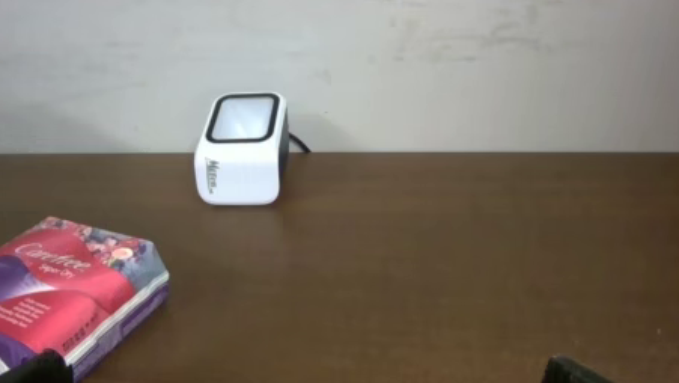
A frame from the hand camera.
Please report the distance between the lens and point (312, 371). About 31.4 cm
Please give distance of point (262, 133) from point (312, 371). About 27.8 cm
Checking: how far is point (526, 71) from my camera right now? About 57.7 cm
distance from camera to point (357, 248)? About 44.0 cm
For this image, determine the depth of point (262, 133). About 51.7 cm
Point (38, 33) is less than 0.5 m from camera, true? No
